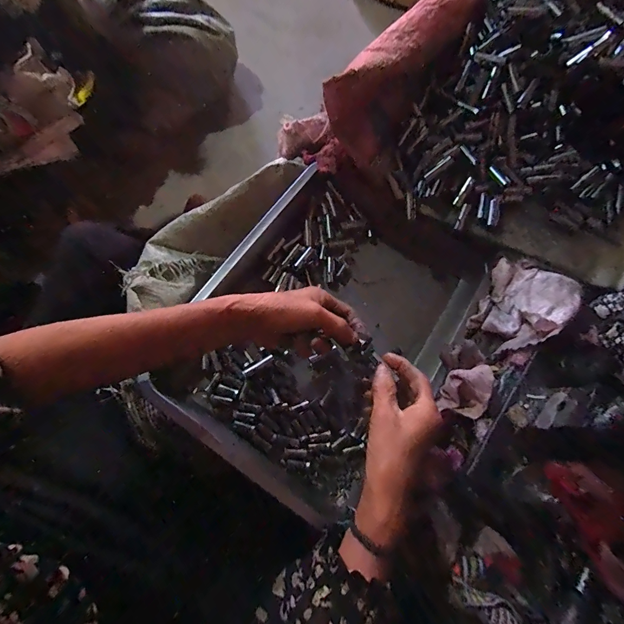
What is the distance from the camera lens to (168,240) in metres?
0.496

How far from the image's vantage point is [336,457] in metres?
0.393

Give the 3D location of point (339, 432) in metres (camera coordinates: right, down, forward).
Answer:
(0.031, 0.136, 0.402)

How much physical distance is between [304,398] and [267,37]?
1.714 meters

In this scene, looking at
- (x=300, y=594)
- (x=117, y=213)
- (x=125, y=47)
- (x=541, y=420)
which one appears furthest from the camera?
(x=117, y=213)

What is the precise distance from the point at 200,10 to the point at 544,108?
973 millimetres

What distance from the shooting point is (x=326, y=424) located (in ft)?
1.328

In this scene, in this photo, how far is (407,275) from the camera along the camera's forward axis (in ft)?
1.625

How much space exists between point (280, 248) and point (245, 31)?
5.519 feet

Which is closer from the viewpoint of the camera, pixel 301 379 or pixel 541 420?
pixel 541 420

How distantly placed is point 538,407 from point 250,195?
1.354ft

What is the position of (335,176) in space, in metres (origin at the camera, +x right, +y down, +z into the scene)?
(0.031, -0.184, 0.477)

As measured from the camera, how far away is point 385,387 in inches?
12.95

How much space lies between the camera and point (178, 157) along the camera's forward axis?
1.073 m

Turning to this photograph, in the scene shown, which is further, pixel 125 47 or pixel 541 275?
pixel 125 47

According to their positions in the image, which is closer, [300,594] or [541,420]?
[300,594]

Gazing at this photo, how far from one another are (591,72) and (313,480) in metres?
0.546

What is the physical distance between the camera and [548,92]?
41.4 cm

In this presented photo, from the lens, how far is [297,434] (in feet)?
1.300

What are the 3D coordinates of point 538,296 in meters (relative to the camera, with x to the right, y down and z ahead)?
(0.244, -0.017, 0.384)

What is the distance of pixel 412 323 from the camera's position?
46.8 cm

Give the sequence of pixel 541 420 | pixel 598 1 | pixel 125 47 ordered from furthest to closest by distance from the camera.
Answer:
pixel 125 47 > pixel 598 1 > pixel 541 420

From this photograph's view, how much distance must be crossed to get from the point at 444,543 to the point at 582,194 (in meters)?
0.427
